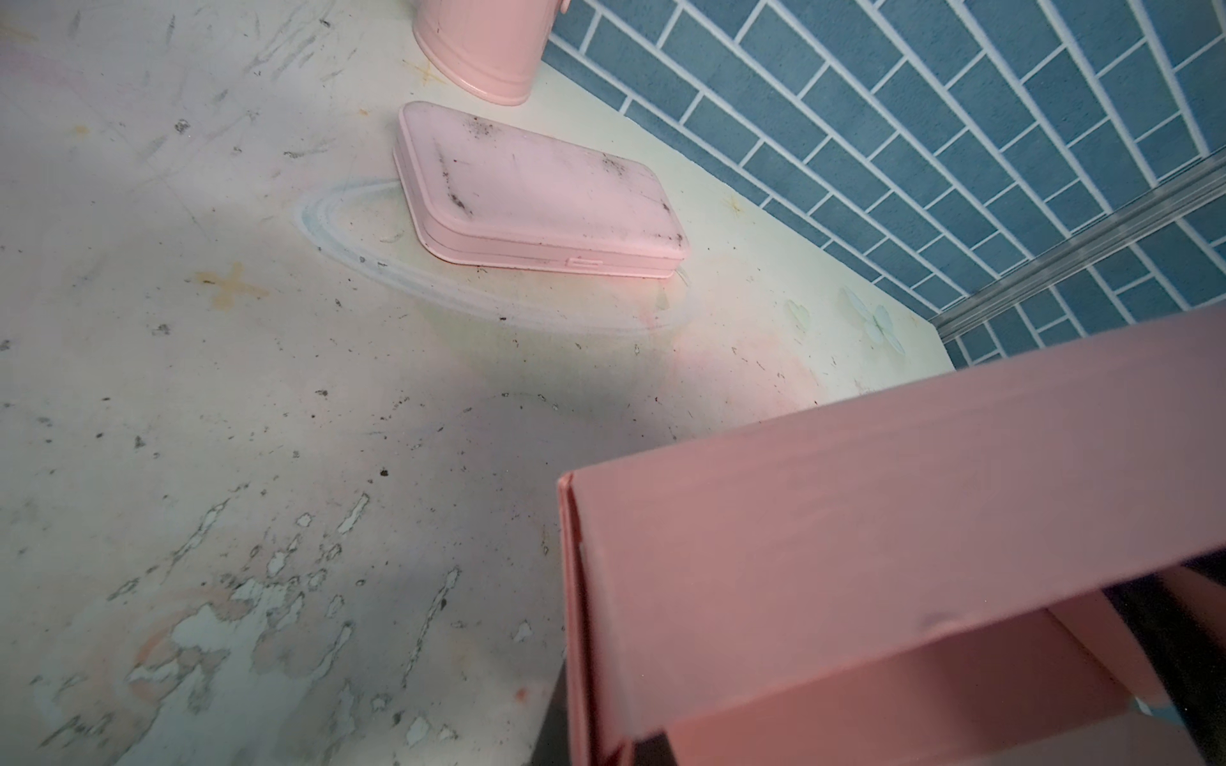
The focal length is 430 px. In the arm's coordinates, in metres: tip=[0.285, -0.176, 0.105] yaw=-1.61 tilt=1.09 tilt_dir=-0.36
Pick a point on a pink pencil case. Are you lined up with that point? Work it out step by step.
Pink pencil case: pixel (517, 200)
Where the gripper would land if lowered vertically: (457, 680)
Error right in the picture ≈ -0.012 m, after correcting for the viewing angle (in raw pixels, the point is right of the landing spot)
Error up in the picture ≈ 0.229 m
Picture right, in the arm's axes = (cos(yaw), sin(yaw)) = (cos(-1.61), sin(-1.61)) = (-0.039, -0.999)
Picture up, in the arm's axes = (-sin(yaw), cos(yaw)) = (0.999, -0.039)
Move = error right * picture right + error up * picture up = -0.012 * (-0.039, -0.999) + 0.229 * (0.999, -0.039) = (0.229, 0.003) m
New position = tip + move = (0.285, -0.176) + (0.229, 0.003) = (0.514, -0.173) m
Distance to move = sqrt(0.229^2 + 0.003^2) = 0.229 m
Lined up (within 0.02 m)? 0.229 >= 0.02, so no
